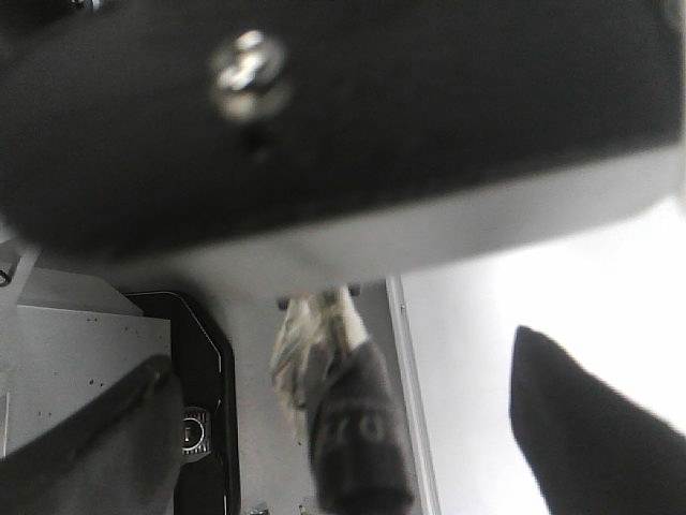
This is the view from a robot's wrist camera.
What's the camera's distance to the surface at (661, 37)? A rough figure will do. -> It's 9cm away.
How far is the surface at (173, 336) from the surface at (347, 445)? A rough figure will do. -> Roughly 89cm in a straight line.
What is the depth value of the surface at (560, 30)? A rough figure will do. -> The depth is 7cm.
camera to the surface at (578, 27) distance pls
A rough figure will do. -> 7cm from the camera.
